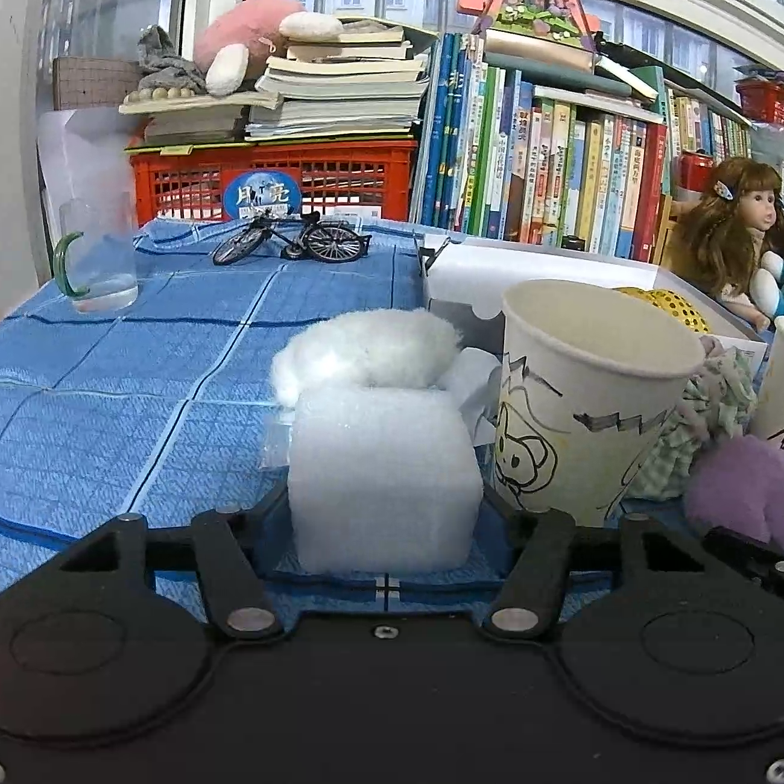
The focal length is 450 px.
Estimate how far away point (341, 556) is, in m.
0.13
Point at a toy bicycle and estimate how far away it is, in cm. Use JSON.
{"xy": [292, 239], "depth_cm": 49.2}
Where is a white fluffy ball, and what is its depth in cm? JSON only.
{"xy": [365, 356], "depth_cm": 19.7}
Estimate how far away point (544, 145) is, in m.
0.53
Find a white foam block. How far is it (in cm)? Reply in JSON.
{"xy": [383, 471], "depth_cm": 12.5}
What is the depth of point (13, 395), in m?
0.22
